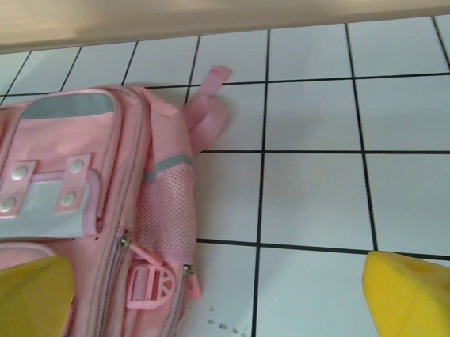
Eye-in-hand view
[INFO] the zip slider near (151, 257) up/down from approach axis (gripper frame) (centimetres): 11.0 down
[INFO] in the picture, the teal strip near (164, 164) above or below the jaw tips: above
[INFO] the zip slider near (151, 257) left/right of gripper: left
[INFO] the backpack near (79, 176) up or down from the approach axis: down
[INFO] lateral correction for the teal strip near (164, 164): left
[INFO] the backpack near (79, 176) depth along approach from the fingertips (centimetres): 18.2
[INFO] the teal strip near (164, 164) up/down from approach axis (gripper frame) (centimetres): 6.4 down
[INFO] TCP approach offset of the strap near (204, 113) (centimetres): 27.8
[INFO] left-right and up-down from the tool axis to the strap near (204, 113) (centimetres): 0.8 left, 4.5 down
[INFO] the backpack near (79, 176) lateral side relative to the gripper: left
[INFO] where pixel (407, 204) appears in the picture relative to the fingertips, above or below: above
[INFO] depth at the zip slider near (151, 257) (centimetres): 24.8
